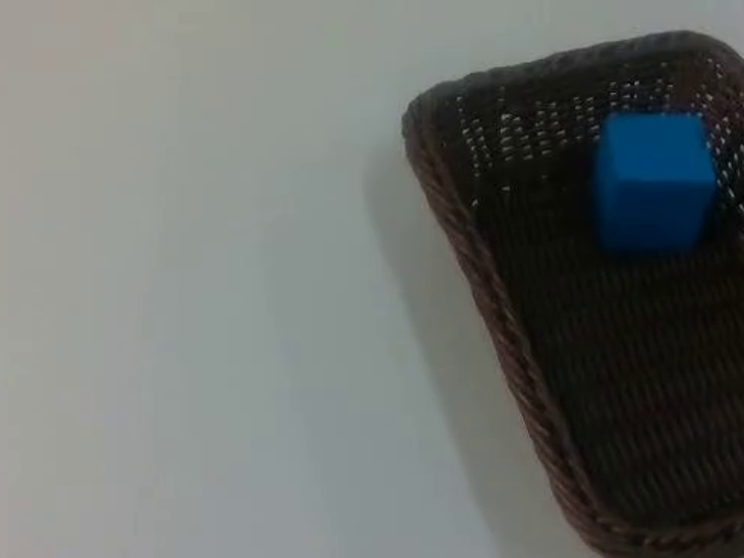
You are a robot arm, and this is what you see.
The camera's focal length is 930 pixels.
Can you tell me if the small blue cube at (656,174) is too wide for a gripper that opens to 2.7 cm? (yes/no) -> Yes
Using the wrist camera's axes, express the position of the small blue cube at (656,174) relative to the basket at (699,391) as left/right, up/down and forward/back distances. -> Left 2.0 cm, up 10.7 cm, forward 0.5 cm
